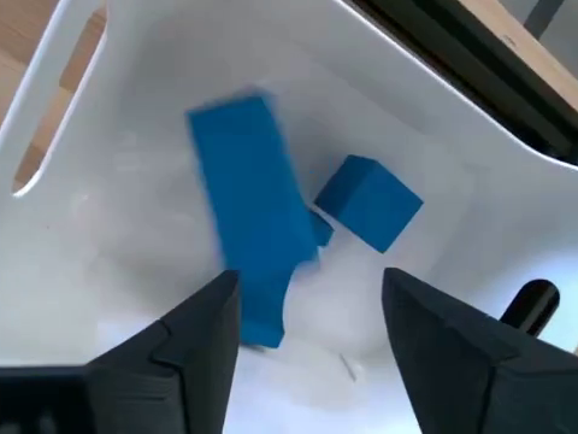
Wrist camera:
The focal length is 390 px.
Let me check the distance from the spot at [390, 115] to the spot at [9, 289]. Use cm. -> About 16.9 cm, straight-line.
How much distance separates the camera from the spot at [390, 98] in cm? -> That's 18.2 cm.
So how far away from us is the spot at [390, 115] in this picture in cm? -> I'd estimate 19.0 cm.
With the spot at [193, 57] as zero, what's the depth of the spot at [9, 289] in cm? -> Something like -5.1 cm.
